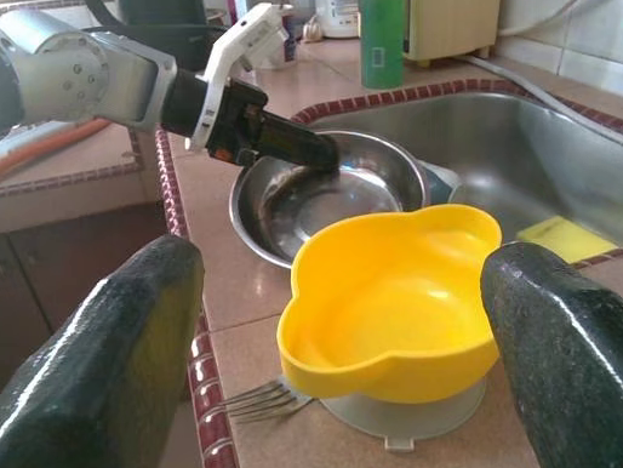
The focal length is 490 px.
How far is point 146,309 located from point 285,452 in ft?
0.615

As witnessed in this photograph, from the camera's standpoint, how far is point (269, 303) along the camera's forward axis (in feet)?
1.069

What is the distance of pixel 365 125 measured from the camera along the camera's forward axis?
0.683 meters

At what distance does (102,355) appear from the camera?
2.41 inches

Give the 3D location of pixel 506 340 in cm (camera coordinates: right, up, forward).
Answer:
(3.6, -2.0, 9.0)

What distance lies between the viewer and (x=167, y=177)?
1.667 feet

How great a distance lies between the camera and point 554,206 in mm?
634

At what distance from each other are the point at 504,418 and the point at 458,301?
6.4 cm

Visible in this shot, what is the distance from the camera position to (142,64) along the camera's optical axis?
33.5 centimetres

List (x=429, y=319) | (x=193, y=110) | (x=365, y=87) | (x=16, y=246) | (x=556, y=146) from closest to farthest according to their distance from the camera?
(x=429, y=319) < (x=193, y=110) < (x=556, y=146) < (x=365, y=87) < (x=16, y=246)

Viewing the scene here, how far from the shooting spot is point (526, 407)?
0.083 metres

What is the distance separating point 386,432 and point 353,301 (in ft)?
0.245

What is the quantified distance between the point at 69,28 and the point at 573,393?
33.5cm

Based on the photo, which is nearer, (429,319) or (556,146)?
(429,319)

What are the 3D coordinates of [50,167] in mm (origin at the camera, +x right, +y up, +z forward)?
(-439, 111, 817)

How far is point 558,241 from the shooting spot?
577 mm

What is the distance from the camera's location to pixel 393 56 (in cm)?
68.0

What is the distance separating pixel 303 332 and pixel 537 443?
153 mm

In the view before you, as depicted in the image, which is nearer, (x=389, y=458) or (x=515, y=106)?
(x=389, y=458)

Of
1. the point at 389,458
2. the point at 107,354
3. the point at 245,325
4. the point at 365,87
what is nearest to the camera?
the point at 107,354

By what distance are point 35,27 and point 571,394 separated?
1.104ft

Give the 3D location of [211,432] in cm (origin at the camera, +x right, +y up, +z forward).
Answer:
(-5.1, -10.0, 24.7)

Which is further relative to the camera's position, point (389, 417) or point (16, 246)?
point (16, 246)
